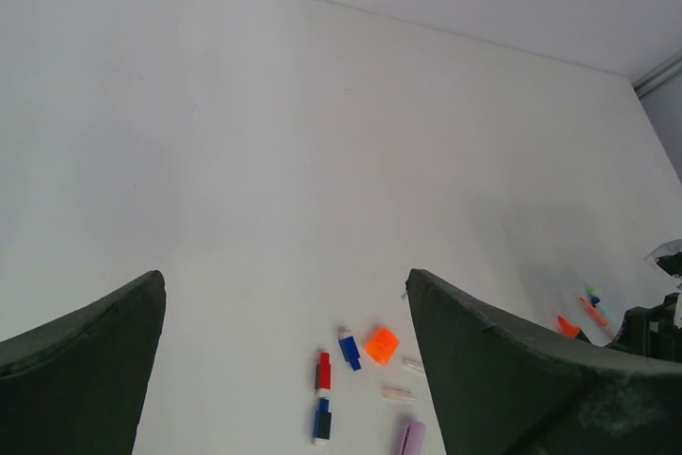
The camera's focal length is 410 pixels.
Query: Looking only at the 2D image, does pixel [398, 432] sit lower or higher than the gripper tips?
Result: In the 2D image, pixel [398, 432] appears lower than the gripper tips.
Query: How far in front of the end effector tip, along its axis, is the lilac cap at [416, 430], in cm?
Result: 2.1 centimeters along the approach axis.
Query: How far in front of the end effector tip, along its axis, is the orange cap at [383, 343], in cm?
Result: 9.8 centimeters along the approach axis.
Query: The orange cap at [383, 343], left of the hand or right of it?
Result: Going by the photo, right.
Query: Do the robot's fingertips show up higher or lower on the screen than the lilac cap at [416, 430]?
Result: The robot's fingertips are higher in the shot.
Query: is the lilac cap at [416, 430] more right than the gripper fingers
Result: Yes.
